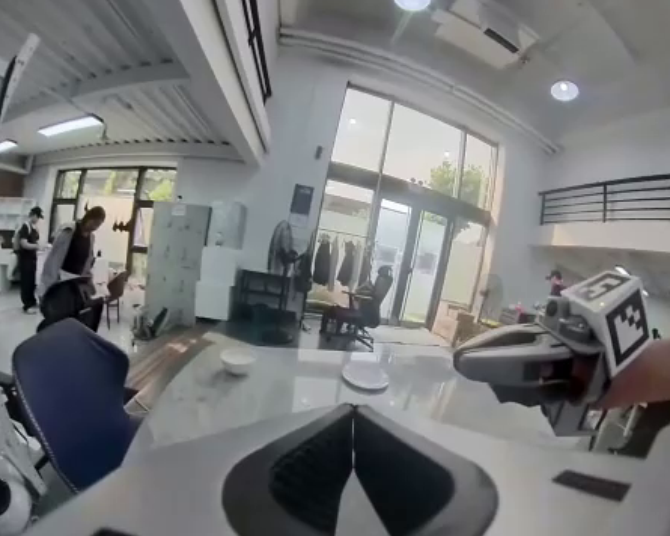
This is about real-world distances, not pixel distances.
Based on this photo, what's the distance between pixel x=191, y=265 and pixel x=365, y=292? Use a full sentence.
Answer: distance from pixel x=191, y=265 to pixel x=365, y=292 is roughly 249 centimetres
Depth to pixel x=143, y=359, please. Use a full sentence.
Answer: The distance between the lens and pixel x=143, y=359 is 183 centimetres.
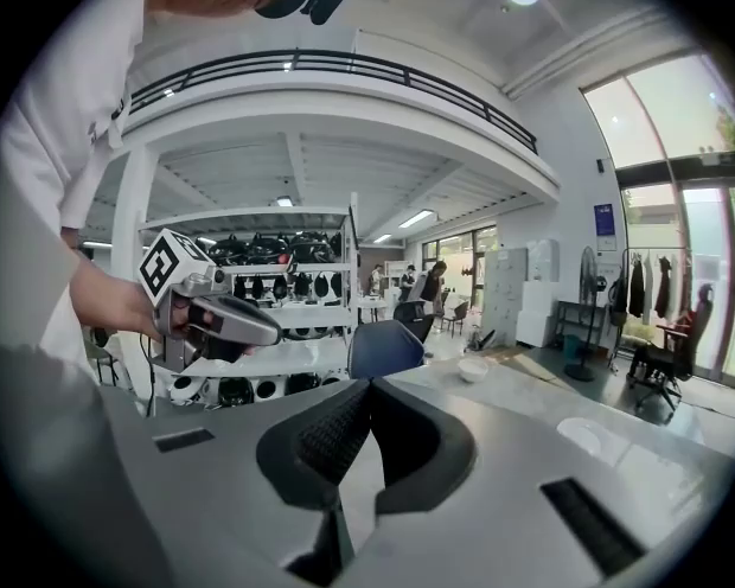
Based on this photo, what's the distance between pixel x=358, y=157 and pixel x=362, y=242? Use a full sentence.
Answer: distance from pixel x=358, y=157 to pixel x=362, y=242 is roughly 321 centimetres
Depth to pixel x=362, y=242, please. Use a full sentence.
Answer: The distance between the lens and pixel x=362, y=242 is 518 centimetres.
